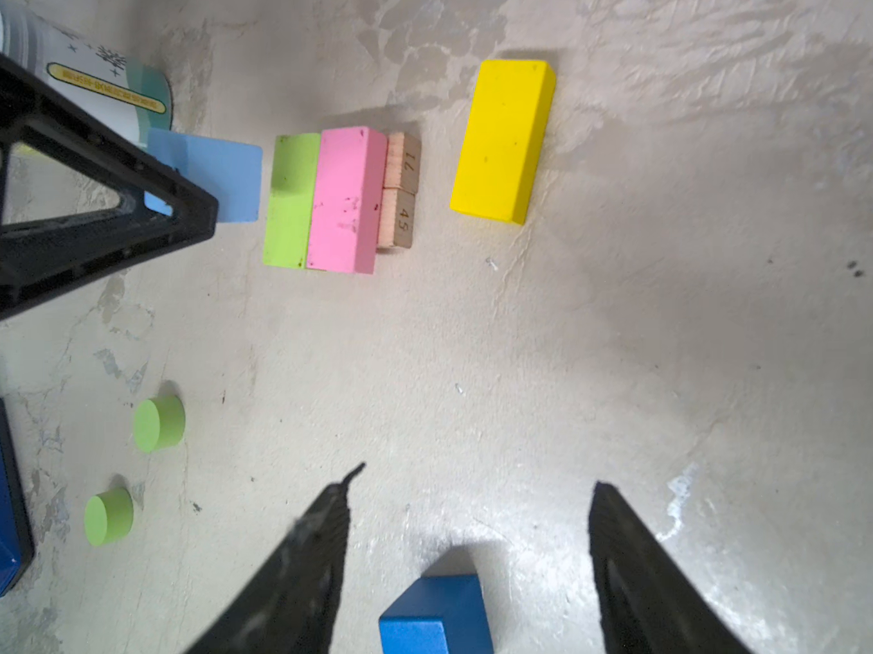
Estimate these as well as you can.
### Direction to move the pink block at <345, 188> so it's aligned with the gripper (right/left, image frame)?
right

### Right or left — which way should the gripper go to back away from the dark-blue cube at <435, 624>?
right

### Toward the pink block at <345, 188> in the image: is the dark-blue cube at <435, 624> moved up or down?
up

